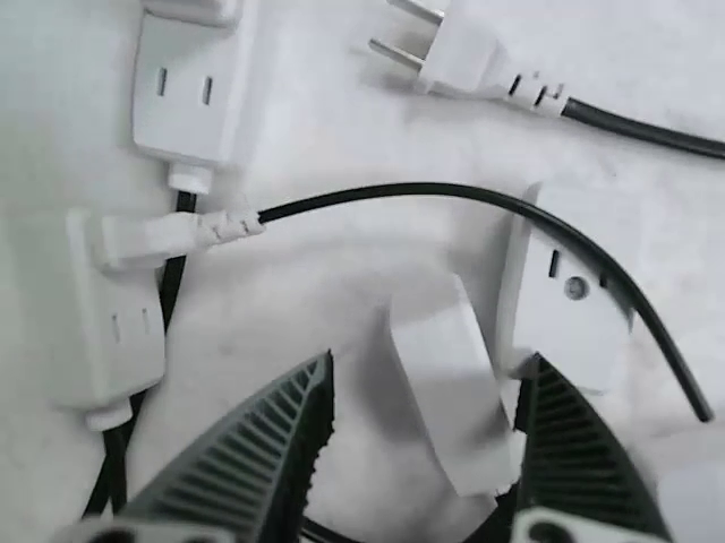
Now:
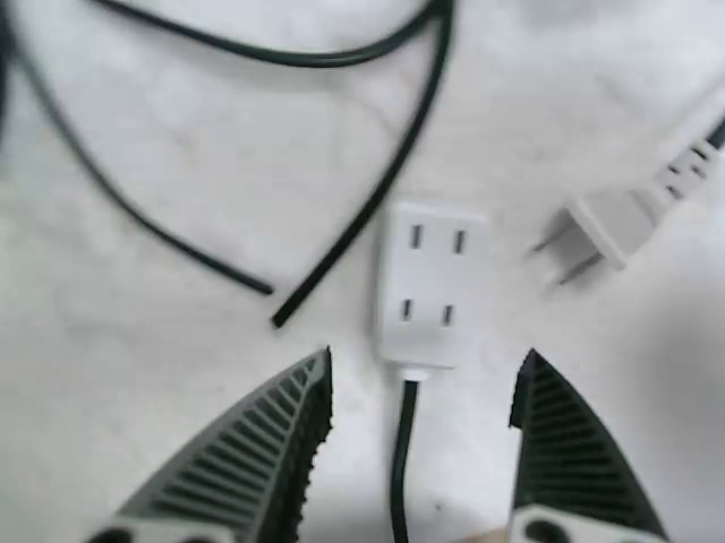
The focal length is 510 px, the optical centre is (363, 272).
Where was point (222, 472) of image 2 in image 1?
on the gripper
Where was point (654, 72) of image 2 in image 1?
out of view
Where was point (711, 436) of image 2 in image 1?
out of view
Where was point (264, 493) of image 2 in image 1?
on the gripper
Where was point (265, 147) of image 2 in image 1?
out of view
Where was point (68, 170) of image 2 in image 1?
out of view
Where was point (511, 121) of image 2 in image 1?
out of view
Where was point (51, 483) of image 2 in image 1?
out of view
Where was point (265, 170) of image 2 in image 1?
out of view
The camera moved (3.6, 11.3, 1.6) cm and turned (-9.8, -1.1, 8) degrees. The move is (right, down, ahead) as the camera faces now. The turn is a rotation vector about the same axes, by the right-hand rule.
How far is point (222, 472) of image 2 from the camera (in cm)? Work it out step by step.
In image 1: it moves with the camera, so can't triangulate
Depth ≈ 8.6 cm
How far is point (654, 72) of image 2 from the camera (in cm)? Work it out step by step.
In image 1: out of view, so can't triangulate
Depth ≈ 14.3 cm
